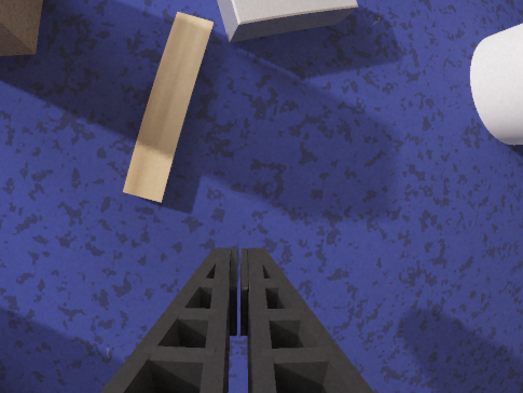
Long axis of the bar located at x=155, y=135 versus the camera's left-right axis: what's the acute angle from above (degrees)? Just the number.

74

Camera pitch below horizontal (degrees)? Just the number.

76

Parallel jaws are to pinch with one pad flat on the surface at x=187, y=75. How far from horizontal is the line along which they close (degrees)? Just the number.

90

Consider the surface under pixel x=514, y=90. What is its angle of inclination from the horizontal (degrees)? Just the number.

90

